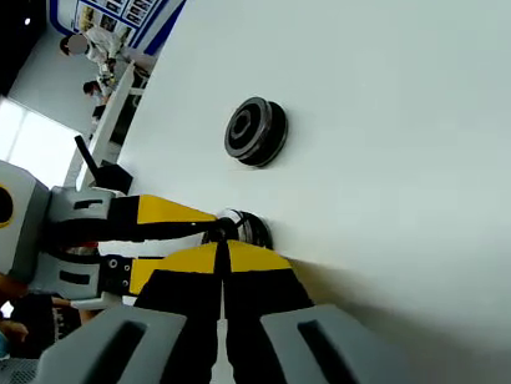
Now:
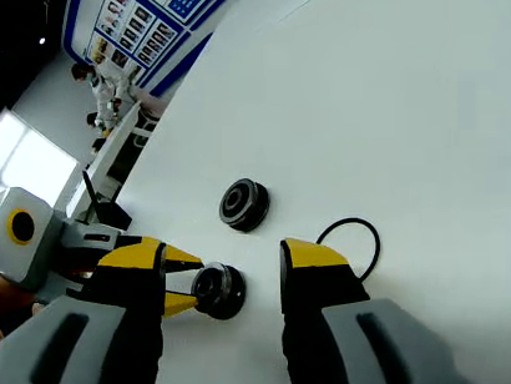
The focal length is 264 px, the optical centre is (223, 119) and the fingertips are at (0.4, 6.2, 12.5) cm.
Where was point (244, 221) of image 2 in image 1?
[259, 151]
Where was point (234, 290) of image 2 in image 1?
[257, 241]
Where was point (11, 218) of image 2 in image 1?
out of view
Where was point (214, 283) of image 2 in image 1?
[229, 236]
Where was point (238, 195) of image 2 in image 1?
[247, 118]
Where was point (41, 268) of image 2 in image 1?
[30, 252]
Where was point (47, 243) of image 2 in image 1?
[33, 221]
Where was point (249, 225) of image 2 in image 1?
[265, 156]
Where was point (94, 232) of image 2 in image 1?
[85, 199]
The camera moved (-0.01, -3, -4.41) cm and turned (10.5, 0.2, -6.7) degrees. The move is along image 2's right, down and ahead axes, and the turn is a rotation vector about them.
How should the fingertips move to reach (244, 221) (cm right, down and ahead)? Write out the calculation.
Match in image 1: (259, 151)
Lens distortion: too large to triangulate
Depth by eye ≈ 19.1 cm
Right of the camera ≈ 1.7 cm
Down from the camera ≈ 7.8 cm
From the fingertips = (right, down, depth) - fingertips = (1.7, 7.8, 19.1) - (0.4, 6.2, 12.5) = (1.3, 1.6, 6.6) cm
Is that point where the fingertips would close? no
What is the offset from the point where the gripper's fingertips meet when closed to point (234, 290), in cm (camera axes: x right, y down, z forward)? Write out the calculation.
Match in image 1: (257, 241)
Lens distortion: too large to triangulate
Depth by eye ≈ 15.1 cm
Right of the camera ≈ 0.8 cm
Down from the camera ≈ 11.6 cm
From the fingertips = (right, down, depth) - fingertips = (0.8, 11.6, 15.1) - (0.4, 6.2, 12.5) = (0.4, 5.4, 2.6) cm
Is that point where the fingertips would close? no
